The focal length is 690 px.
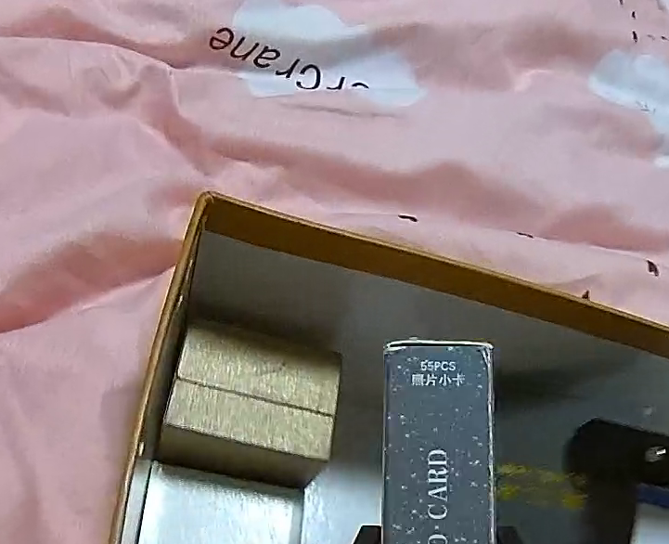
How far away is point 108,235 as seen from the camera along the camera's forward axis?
11.07 inches

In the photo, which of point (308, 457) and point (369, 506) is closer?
point (308, 457)

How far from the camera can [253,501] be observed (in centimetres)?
24.5

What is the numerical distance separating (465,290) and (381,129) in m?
0.209

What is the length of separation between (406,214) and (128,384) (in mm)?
201

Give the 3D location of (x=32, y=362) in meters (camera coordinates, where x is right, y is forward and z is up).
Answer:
(-0.114, 0.239, -0.030)

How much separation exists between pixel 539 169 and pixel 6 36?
0.338m

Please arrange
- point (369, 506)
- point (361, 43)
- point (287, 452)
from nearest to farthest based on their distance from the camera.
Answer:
point (287, 452)
point (369, 506)
point (361, 43)

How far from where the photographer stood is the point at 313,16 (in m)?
0.452

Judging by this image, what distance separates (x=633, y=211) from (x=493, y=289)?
11.72 inches

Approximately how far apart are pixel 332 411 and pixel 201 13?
0.934 feet

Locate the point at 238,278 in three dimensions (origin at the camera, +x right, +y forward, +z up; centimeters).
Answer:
(-3.3, 23.5, -0.2)

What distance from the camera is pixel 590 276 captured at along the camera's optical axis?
1.332ft

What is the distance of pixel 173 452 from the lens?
238mm

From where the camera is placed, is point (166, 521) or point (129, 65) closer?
point (166, 521)

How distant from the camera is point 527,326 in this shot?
241mm

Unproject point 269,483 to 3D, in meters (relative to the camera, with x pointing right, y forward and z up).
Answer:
(-0.026, 0.251, -0.078)

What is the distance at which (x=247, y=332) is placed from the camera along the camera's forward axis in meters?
0.250

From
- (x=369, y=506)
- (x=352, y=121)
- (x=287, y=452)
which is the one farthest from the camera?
(x=352, y=121)

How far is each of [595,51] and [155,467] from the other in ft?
1.696

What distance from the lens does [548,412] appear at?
28.0 centimetres

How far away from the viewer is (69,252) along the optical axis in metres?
0.267

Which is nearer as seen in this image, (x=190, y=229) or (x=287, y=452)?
(x=190, y=229)
